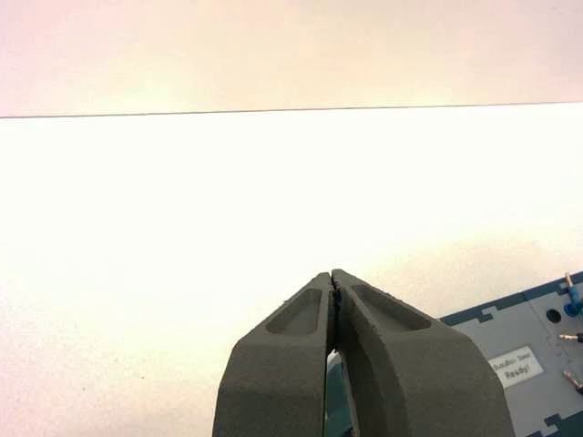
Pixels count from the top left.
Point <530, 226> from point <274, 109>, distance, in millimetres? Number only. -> 405
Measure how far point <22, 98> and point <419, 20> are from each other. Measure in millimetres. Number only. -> 516
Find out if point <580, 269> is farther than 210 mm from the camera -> Yes.
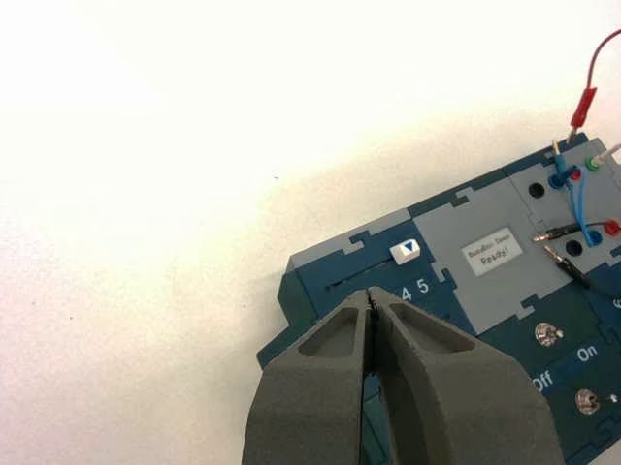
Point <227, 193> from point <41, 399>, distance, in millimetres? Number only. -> 219
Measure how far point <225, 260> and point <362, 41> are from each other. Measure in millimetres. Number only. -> 300
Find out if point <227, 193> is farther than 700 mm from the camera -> No.
